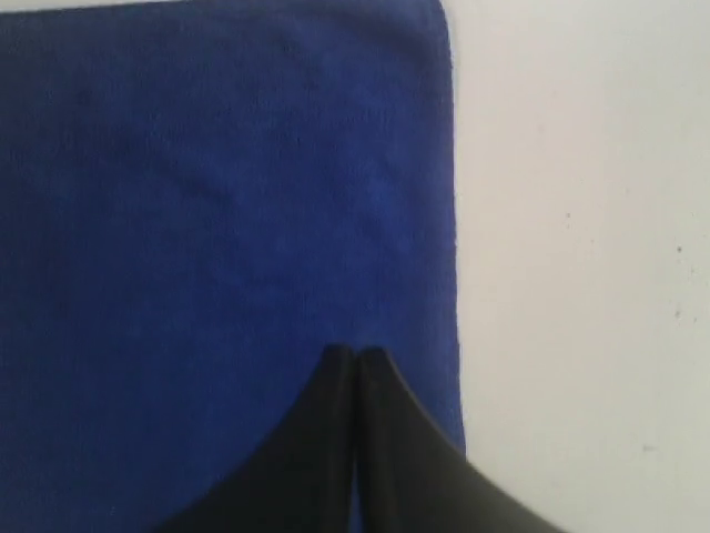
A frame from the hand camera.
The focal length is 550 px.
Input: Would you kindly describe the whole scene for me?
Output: A dark blue cloth, which looks like a towel, lies flat on a pale surface and fills much of the left and middle of the view. The surface to its right is bare apart from a few small dark specks or marks. The dark, tapered fingers of the gripper reach in from the bottom edge.
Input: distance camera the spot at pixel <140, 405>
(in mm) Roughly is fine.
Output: Around 219 millimetres.
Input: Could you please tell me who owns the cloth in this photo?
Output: I'm sorry, but the photo doesn't show who owns the cloth.
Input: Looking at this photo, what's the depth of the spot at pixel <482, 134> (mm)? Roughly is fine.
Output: Around 227 millimetres.
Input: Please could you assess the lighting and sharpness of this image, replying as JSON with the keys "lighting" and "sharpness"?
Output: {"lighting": "soft and rather dim, without harsh glare", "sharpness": "somewhat soft, with the gripper fingers blurred"}
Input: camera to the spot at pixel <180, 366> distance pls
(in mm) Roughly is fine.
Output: Around 220 millimetres.
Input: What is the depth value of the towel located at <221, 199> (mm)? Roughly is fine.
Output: Around 220 millimetres.
